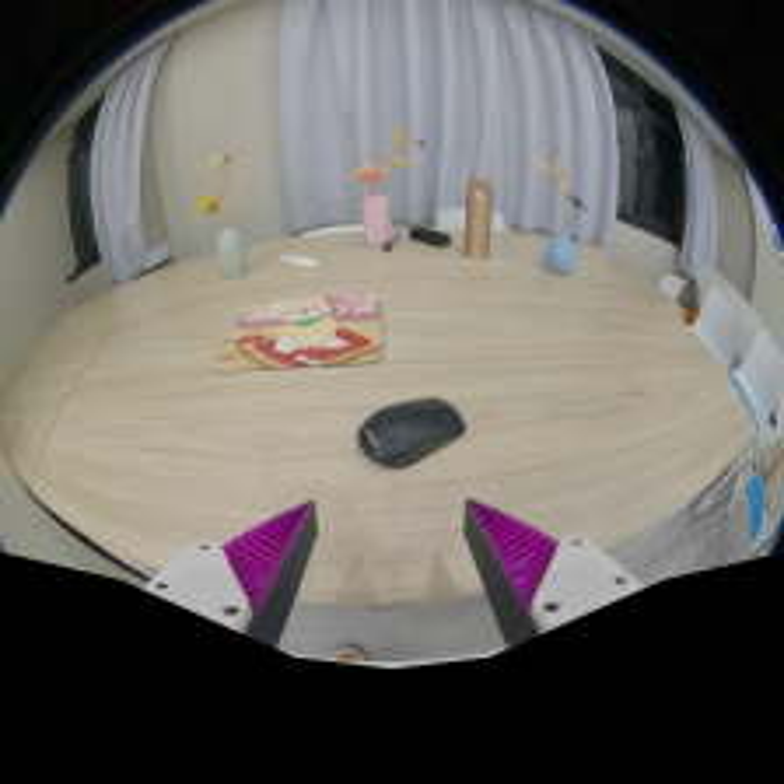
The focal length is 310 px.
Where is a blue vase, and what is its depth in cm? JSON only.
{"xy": [558, 257], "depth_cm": 62.0}
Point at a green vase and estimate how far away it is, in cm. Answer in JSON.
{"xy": [229, 243], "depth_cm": 58.6}
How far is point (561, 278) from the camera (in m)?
0.649
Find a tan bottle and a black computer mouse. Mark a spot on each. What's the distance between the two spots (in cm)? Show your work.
Tan bottle: at (481, 190), depth ≈ 57.7 cm
Black computer mouse: at (404, 435), depth ≈ 28.3 cm
Offset across the image ≈ 54.1 cm
Depth offset = 57.7 − 28.3 = 29.4 cm
Distance = √(offset across the image² + depth offset²) = √(54.1² + 29.4²) = 61.6 cm
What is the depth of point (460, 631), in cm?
69.5
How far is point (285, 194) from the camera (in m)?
1.069
